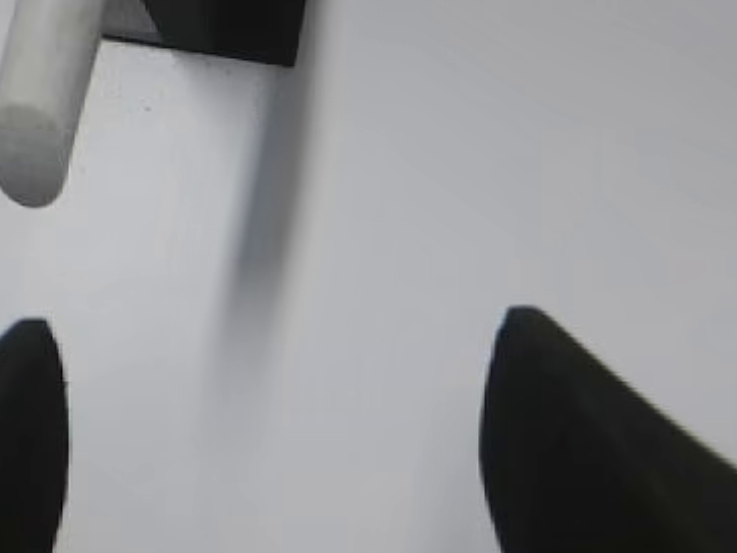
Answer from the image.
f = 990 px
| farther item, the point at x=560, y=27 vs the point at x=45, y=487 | the point at x=560, y=27 |
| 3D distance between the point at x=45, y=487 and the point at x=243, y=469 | 229 mm |
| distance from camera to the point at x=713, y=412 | 340 mm |
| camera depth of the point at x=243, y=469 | 336 mm |
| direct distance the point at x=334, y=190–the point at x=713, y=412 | 144 mm |
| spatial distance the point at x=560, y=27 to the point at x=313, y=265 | 122 mm |
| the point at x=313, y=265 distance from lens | 343 mm |
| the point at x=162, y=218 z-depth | 344 mm |
